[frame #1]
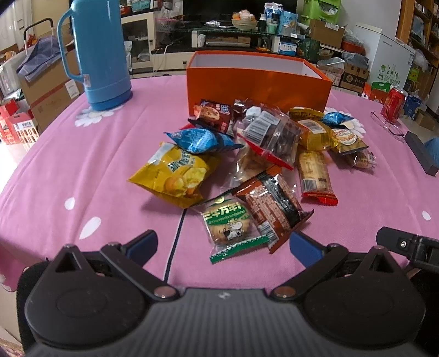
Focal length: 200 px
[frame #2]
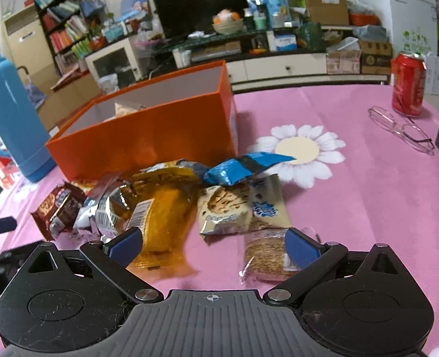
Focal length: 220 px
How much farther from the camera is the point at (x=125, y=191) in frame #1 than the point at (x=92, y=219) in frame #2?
40 mm
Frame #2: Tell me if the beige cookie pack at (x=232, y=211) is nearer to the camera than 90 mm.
no
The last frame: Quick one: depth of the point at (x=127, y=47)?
about 1409 mm
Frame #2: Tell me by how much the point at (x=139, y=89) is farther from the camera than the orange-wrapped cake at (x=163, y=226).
about 180 mm
